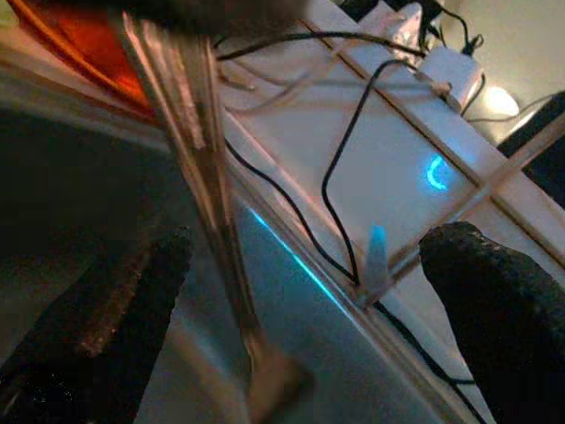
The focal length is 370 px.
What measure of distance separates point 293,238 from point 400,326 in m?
0.181

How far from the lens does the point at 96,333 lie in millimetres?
62

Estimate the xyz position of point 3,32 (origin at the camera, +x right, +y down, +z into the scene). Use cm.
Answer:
(-19.9, -12.8, 25.9)

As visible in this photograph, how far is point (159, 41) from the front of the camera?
0.194 feet

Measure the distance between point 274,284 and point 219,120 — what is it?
13.63 inches

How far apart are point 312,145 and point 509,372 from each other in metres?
0.448

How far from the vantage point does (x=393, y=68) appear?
0.452 m

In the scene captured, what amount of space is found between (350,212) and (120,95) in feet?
1.000

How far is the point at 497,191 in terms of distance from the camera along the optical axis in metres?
0.424

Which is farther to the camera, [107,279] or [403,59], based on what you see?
[403,59]

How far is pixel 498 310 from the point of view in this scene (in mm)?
73

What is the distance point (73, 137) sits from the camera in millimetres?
255

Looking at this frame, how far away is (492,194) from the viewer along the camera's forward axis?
1.303 feet

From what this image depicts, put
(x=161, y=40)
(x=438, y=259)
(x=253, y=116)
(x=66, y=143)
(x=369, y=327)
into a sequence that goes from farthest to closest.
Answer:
(x=253, y=116) > (x=369, y=327) > (x=66, y=143) > (x=438, y=259) > (x=161, y=40)

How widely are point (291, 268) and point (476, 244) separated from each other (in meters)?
0.326

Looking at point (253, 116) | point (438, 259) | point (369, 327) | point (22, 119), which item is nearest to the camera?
point (438, 259)

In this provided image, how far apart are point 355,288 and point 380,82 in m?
0.260

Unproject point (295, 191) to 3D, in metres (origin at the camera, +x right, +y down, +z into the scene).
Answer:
(0.018, -0.028, 0.502)

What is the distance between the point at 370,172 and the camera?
0.478 m

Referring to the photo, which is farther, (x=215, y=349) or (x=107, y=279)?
(x=215, y=349)

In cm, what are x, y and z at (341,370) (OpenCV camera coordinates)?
(6.2, 16.6, 38.5)

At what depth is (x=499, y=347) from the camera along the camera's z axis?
2.82 inches

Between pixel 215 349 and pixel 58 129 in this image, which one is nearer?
pixel 58 129
